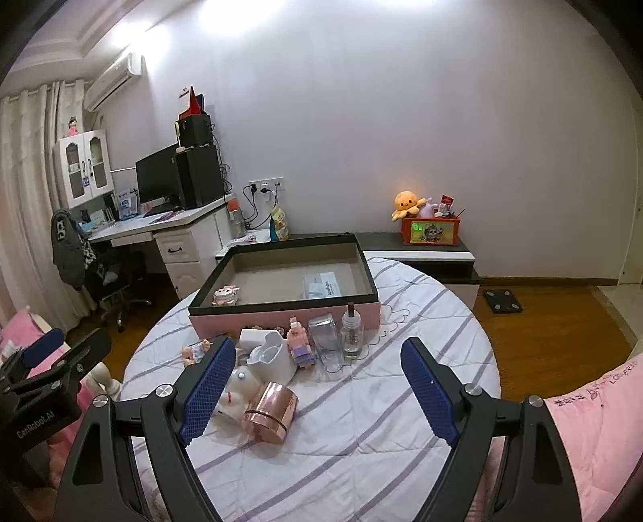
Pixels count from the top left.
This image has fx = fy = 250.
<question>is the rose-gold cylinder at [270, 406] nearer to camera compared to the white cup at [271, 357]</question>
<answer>Yes.</answer>
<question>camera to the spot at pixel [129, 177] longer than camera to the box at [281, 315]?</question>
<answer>Yes.</answer>
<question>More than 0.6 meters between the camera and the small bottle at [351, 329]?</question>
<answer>No.</answer>
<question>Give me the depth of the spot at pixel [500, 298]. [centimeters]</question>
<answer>Roughly 136.5 centimeters.</answer>
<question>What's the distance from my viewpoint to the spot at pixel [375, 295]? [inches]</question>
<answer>Roughly 12.6 inches.</answer>
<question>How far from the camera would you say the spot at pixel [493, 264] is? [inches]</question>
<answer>Roughly 57.0 inches.</answer>
